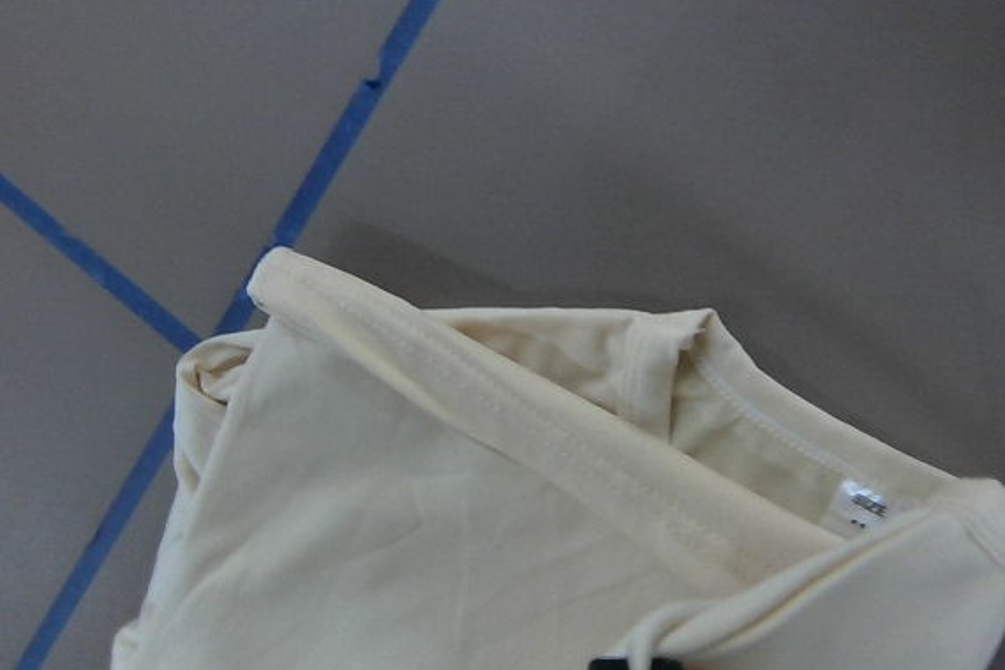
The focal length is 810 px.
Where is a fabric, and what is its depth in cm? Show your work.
Location: (471, 499)
Edges: (177, 470), (942, 470)
Span in the image = 942 - 177 = 765 px
Real span: about 27.1 cm
Depth = focal length * real span / span in the image = 810 * 27.1 / 765 = 28.7 cm
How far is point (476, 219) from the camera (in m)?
0.290
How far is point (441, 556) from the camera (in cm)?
29.0
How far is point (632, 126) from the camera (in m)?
0.275
